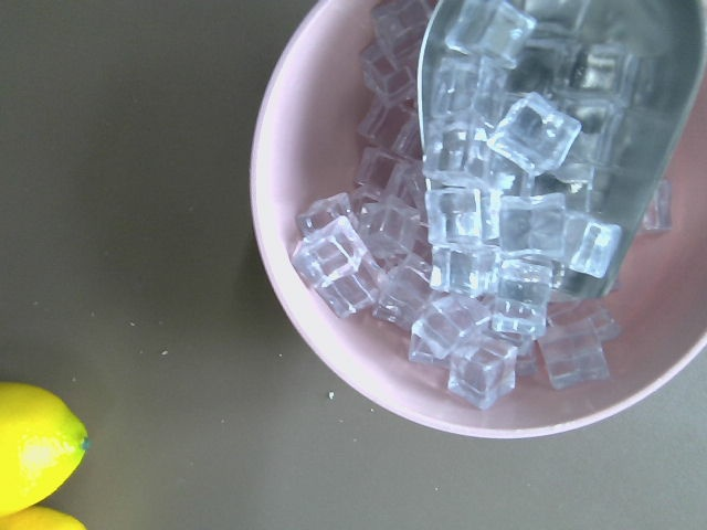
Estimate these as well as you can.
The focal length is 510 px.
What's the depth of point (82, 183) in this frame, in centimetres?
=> Around 28.6 cm
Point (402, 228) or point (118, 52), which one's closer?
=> Point (402, 228)
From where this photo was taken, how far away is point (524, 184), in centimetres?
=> Around 20.7 cm
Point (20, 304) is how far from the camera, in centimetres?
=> Around 29.0 cm
